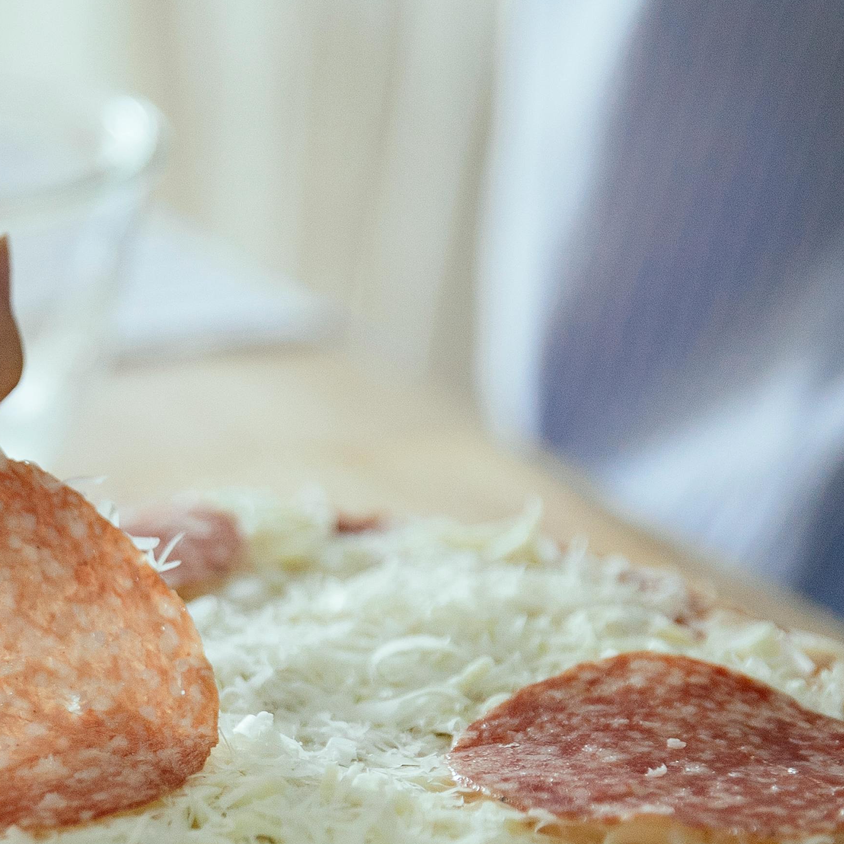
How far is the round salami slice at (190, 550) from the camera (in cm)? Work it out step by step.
Opposite edges: (151, 507), (216, 586)
Actual size ≈ 2.0 cm
Apparent size = sqrt((216 - 151)^2 + (586 - 507)^2) = 102 px
Focal length ≈ 3830 px
Distance = focal length * actual size / apparent size = 3830 * 2.0 / 102 = 75.1 cm
